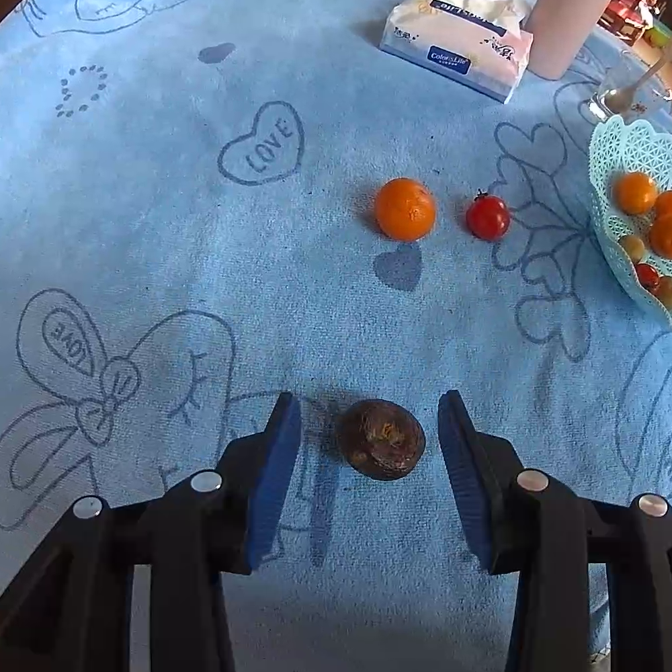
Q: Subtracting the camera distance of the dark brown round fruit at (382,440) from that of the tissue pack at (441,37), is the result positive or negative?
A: Positive.
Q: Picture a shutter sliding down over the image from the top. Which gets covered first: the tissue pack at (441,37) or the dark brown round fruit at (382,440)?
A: The tissue pack.
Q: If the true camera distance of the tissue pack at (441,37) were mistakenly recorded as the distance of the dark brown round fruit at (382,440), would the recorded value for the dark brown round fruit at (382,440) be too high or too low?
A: Too high.
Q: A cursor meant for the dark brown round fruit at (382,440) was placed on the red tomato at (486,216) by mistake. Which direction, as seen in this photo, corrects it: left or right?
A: Left.
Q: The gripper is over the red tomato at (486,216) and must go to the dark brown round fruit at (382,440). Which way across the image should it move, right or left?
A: Left.
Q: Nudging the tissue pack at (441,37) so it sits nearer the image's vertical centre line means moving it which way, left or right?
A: Left.
